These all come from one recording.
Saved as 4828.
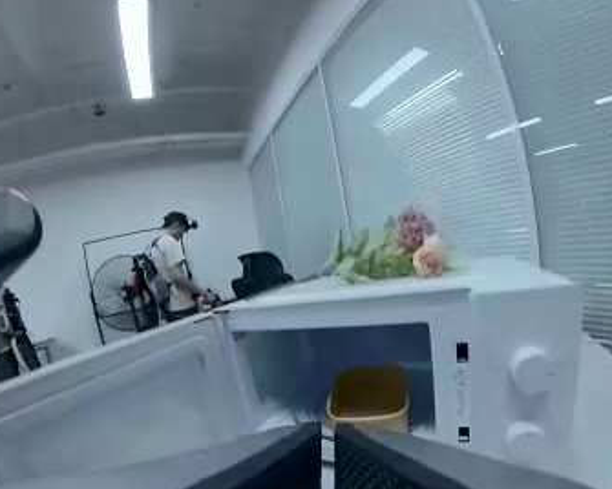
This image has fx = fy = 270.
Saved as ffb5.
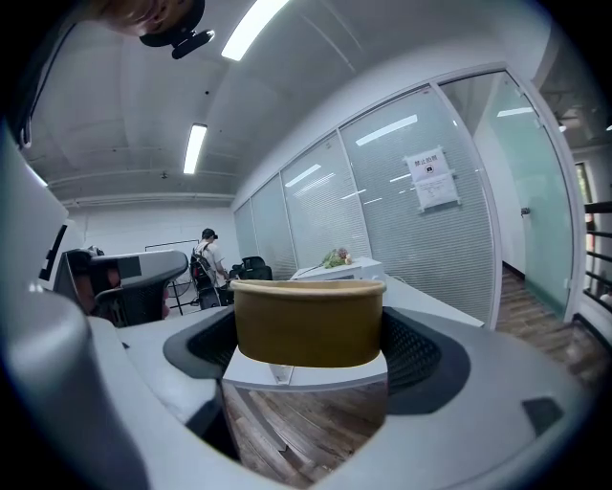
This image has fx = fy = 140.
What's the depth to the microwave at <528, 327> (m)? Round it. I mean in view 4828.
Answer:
0.19 m.
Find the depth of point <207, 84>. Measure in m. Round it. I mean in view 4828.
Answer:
3.99 m.
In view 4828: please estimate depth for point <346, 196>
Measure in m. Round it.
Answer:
1.92 m.
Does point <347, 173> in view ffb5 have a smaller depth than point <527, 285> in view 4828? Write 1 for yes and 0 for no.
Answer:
0
